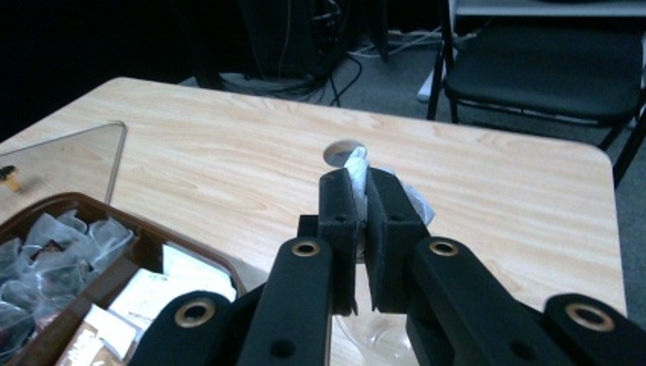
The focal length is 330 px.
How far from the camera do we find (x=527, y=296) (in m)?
0.235

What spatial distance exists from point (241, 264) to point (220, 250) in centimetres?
2.9

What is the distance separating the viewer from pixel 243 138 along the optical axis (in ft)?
1.435

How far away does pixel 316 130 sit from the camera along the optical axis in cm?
42.3

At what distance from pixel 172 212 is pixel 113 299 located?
0.118 m

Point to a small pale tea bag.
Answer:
(358,162)

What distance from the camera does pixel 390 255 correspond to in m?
0.078

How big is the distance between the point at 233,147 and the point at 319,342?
15.71 inches

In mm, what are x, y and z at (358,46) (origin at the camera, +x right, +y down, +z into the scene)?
(224, -838, 2035)

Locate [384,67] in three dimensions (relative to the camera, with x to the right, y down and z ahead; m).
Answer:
(0.340, -0.627, 1.808)

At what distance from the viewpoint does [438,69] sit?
32.66 inches

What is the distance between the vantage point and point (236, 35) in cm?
155.4

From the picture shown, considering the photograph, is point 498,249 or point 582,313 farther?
point 498,249

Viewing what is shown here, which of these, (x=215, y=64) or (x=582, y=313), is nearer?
(x=582, y=313)

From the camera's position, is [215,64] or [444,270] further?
[215,64]

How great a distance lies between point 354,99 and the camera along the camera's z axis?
1.619 metres

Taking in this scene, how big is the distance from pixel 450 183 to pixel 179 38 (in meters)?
1.538

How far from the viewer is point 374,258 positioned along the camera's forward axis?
84 mm
